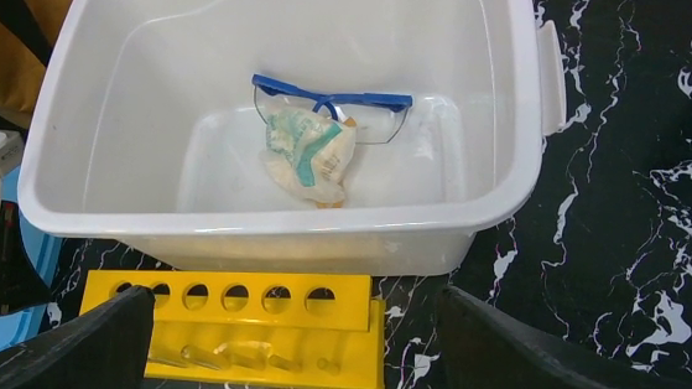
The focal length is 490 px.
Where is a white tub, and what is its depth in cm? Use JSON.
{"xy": [145, 145], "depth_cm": 44.6}
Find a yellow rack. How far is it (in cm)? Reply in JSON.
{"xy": [272, 312], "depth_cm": 35.1}
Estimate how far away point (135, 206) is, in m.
0.424
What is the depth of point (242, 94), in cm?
50.0
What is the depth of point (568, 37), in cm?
46.6
